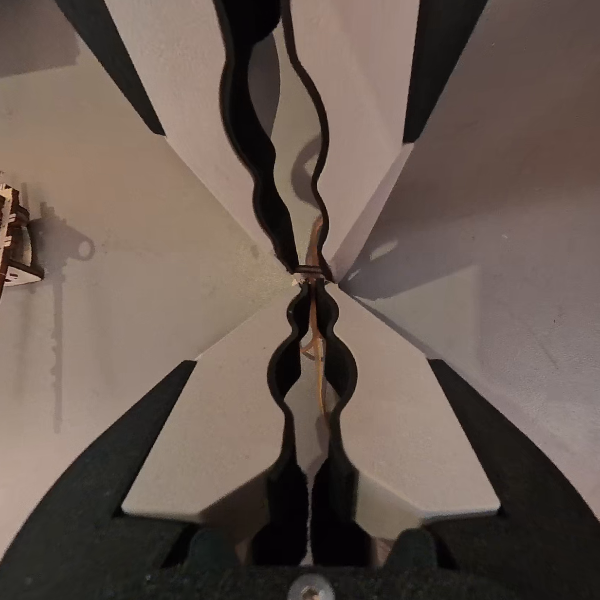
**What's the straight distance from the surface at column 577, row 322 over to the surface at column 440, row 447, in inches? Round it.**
4 in

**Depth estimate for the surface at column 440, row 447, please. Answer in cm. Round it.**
7 cm

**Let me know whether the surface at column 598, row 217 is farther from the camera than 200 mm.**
no

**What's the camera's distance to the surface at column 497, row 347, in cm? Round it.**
14 cm

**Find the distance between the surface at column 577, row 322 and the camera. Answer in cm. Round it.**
14 cm

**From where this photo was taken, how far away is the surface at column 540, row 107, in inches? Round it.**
6 in

